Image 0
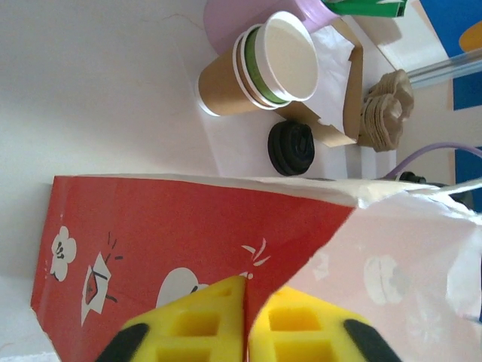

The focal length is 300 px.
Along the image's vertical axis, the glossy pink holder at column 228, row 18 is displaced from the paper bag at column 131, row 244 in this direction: up.
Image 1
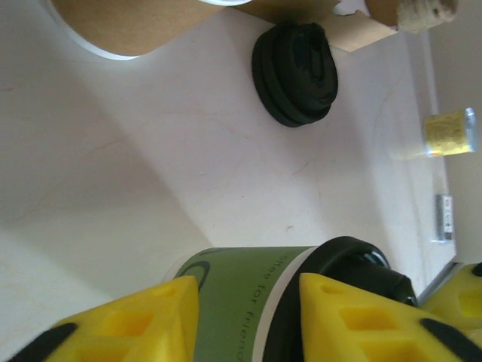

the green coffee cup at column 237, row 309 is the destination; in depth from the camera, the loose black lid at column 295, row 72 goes closer
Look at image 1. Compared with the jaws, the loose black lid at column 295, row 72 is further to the right in the image.
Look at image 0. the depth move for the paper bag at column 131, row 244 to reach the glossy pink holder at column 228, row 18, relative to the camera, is farther
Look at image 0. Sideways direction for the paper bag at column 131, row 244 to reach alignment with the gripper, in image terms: right.
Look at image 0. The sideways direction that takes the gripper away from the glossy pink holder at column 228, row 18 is right.
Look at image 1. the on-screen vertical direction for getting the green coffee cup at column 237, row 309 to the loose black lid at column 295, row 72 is up
